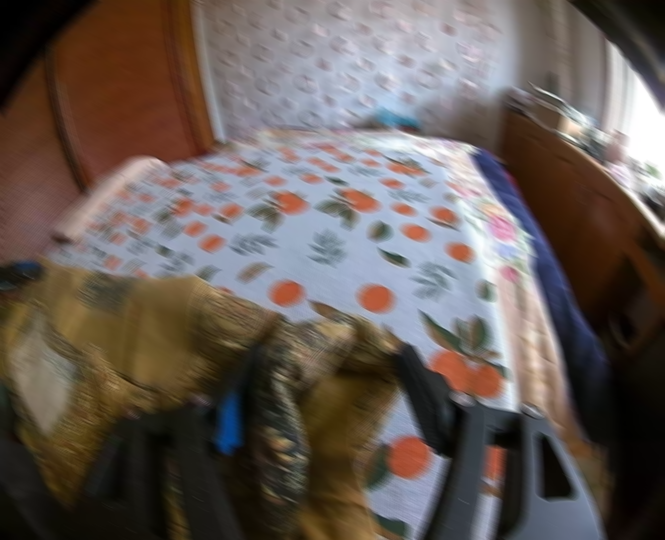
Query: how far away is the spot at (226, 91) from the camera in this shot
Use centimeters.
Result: 156.9
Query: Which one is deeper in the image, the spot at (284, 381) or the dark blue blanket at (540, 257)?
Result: dark blue blanket at (540, 257)
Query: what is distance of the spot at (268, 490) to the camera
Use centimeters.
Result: 6.2
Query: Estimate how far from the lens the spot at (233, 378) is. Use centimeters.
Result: 8.1
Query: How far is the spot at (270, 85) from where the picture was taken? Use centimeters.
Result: 152.3
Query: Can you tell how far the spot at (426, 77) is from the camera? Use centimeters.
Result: 130.3
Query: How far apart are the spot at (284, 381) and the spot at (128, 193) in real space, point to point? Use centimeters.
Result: 42.0
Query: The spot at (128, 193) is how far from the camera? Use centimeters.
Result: 30.4
